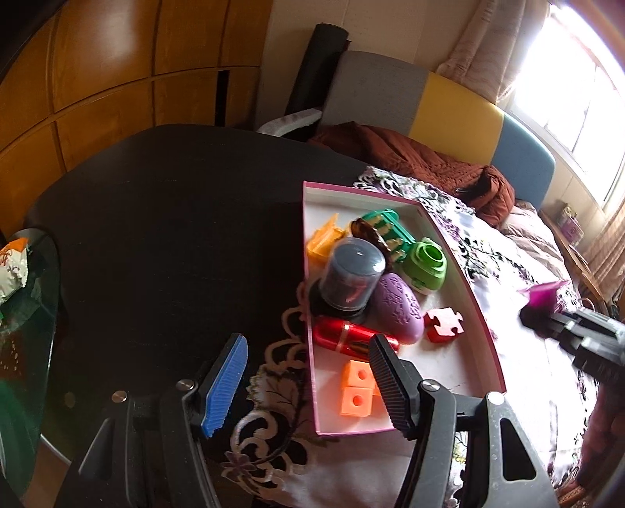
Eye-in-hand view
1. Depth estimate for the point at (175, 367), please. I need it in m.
~0.159 m
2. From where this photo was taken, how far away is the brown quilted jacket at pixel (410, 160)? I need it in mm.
~646 mm
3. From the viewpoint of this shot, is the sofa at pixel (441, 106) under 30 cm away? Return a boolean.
false
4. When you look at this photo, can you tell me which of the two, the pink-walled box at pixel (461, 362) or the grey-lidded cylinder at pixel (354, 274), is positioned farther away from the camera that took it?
the pink-walled box
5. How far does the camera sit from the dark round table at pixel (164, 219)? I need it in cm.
~26.6 cm
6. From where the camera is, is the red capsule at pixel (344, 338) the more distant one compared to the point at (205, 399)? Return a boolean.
true
